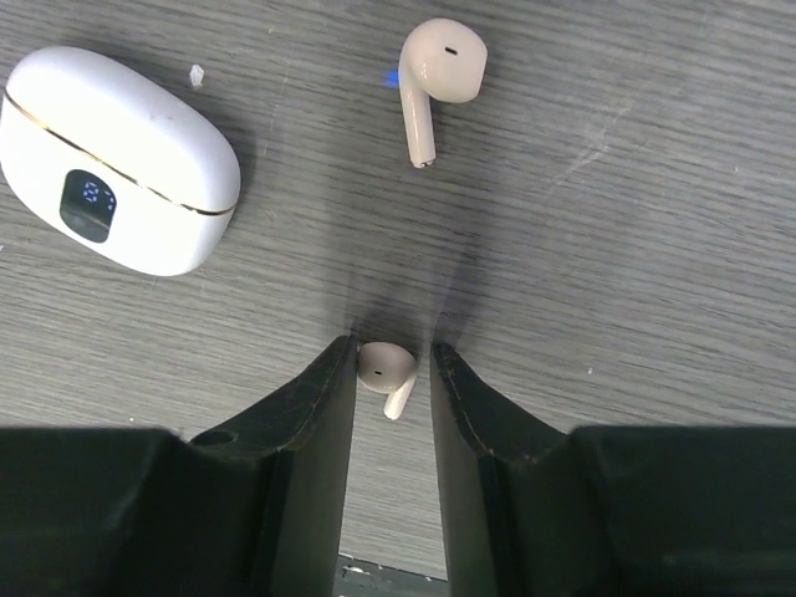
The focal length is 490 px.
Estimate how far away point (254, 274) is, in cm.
14.4
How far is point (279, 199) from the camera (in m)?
0.130
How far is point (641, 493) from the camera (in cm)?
3.1
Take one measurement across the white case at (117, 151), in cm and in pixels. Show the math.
Actual size ≈ 4.2 cm
Endpoints: (68, 234), (157, 86)
Size in pixels = √((157 - 68)² + (234 - 86)²) = 173 px
